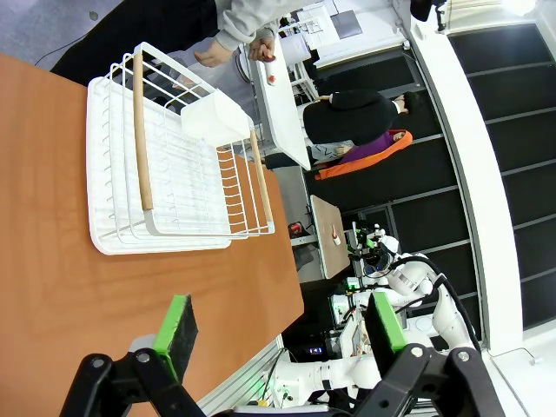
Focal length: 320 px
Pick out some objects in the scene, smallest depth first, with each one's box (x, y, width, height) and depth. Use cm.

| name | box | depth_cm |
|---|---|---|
| wooden top table | [0, 54, 303, 362] | 34.1 |
| white metal dish rack | [87, 43, 188, 212] | 43.0 |
| white table | [249, 38, 62, 132] | 142.9 |
| white table | [273, 167, 77, 115] | 220.5 |
| wooden top table | [310, 195, 40, 84] | 229.4 |
| orange chair | [315, 129, 98, 51] | 320.9 |

